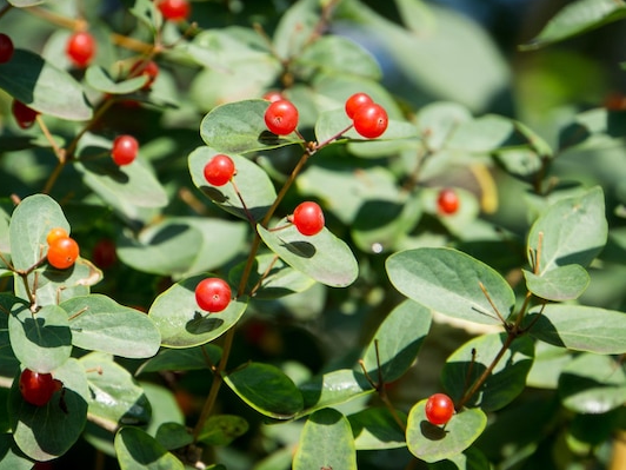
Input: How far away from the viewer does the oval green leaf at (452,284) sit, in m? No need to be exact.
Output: Roughly 0.31m.
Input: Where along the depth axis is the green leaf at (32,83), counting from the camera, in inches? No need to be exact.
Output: Close to 14in.
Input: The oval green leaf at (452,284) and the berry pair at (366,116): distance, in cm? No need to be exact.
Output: I get 4cm.
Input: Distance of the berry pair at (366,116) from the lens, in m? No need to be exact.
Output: The camera is 0.30m from the berry pair at (366,116).
